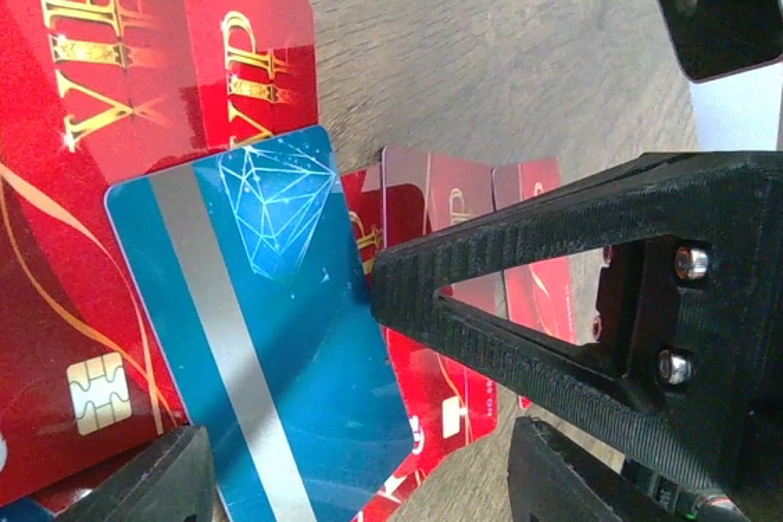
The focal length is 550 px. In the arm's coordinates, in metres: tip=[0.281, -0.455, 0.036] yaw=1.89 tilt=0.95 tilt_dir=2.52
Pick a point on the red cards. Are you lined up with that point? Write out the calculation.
Red cards: pixel (35, 197)
Where the gripper would land, going straight down: (279, 434)
Offset right in the picture ≈ -0.046 m
Offset up in the picture ≈ 0.043 m
Picture right, in the arm's axes = (cos(yaw), sin(yaw)) = (cos(1.89), sin(1.89)) = (-0.314, 0.949)
Picture up, in the arm's axes = (-sin(yaw), cos(yaw)) = (-0.949, -0.314)
Move = offset right * picture right + offset up * picture up = -0.046 * (-0.314, 0.949) + 0.043 * (-0.949, -0.314) = (-0.026, -0.057) m
Target = tip + move = (0.281, -0.455) + (-0.026, -0.057) = (0.255, -0.512) m
Length of the move = sqrt((-0.026)^2 + (-0.057)^2) = 0.063 m
Lined up (within 0.02 m)? 0.063 >= 0.02, so no
